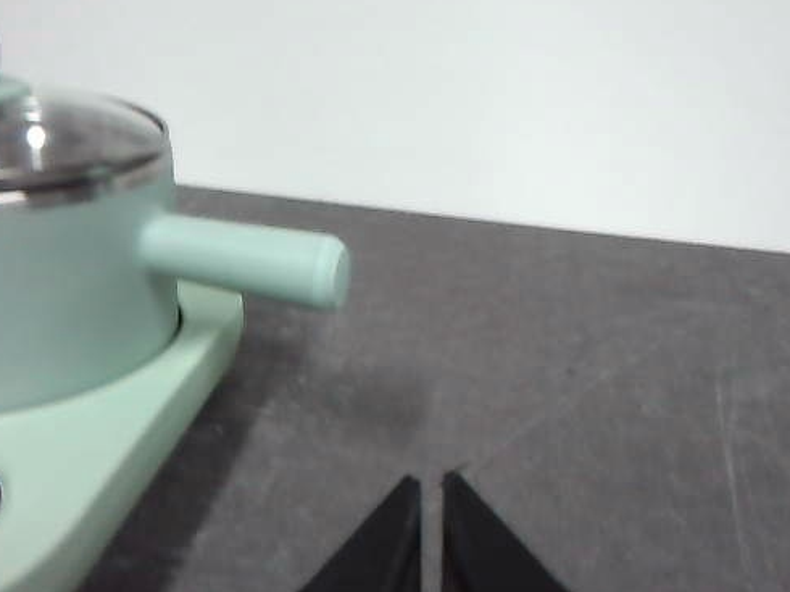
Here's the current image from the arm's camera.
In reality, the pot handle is 2.8 cm wide.
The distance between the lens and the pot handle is 29.1 cm.
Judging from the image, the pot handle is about 8.5 cm long.
